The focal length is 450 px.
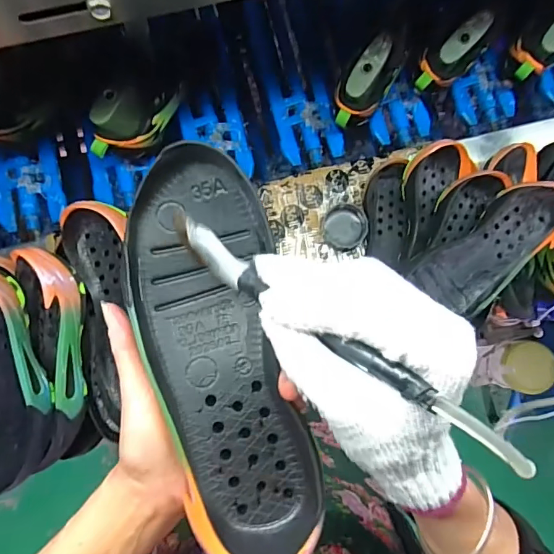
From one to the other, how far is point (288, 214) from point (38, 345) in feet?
1.136

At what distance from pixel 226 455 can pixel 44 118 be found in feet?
1.869

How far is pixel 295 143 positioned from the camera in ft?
2.232

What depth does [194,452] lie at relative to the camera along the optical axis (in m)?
0.273

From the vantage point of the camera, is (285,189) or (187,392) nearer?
(187,392)

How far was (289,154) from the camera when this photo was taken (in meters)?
0.680

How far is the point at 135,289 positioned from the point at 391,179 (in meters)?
0.446

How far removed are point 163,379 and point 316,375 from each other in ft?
0.351

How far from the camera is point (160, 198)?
0.288 metres

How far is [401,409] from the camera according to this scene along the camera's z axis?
0.210 metres

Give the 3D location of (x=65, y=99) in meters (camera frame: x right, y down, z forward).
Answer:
(-0.297, -0.249, 0.645)

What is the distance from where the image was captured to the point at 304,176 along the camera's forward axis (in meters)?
0.641

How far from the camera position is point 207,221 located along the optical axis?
29.4 cm

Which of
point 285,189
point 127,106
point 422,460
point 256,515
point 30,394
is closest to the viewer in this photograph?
point 422,460

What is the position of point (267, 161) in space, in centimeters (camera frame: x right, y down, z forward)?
(-1.8, -22.4, 87.4)

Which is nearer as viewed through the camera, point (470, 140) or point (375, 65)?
point (375, 65)

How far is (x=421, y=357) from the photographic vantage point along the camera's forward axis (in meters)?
0.204

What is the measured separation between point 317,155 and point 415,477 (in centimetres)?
53.6

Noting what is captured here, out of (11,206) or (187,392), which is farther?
(11,206)

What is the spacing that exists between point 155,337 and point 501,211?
41.4 cm

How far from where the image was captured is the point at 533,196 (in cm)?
51.0

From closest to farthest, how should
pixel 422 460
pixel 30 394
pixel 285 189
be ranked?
pixel 422 460
pixel 30 394
pixel 285 189

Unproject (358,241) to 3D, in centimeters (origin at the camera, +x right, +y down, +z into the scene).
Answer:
(11.2, -4.9, 62.0)
